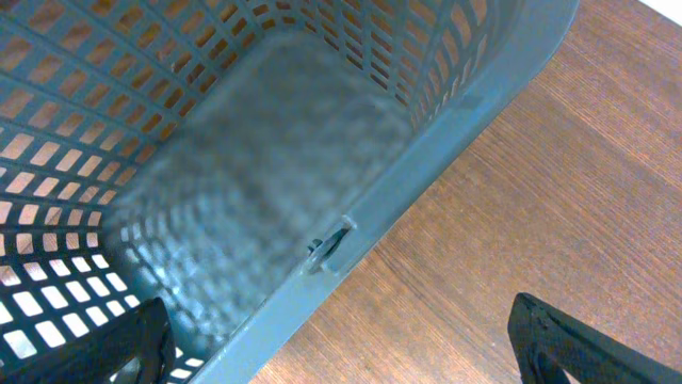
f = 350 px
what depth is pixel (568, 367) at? 0.070 meters.
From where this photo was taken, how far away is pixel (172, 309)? 0.400 meters.
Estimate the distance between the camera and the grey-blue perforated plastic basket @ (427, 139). 0.139 meters.
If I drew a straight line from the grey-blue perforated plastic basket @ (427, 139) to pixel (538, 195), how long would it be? 0.305 meters.
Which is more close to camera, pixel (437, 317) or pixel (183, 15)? Pixel (183, 15).
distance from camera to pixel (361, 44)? 0.343 meters.
